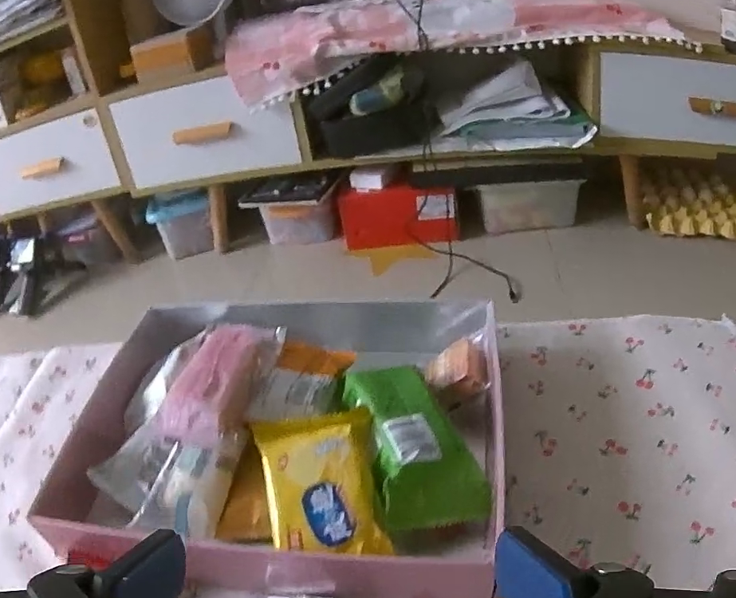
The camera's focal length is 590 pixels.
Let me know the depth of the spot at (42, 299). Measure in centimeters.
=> I'd estimate 124.0 centimeters.
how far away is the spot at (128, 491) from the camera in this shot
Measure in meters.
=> I'd say 0.307 meters.
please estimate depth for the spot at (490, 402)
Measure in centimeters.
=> The depth is 33.4 centimeters.
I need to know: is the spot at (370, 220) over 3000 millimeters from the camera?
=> No
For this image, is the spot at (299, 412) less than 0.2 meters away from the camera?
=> No
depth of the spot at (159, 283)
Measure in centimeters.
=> 120.4 centimeters, roughly.
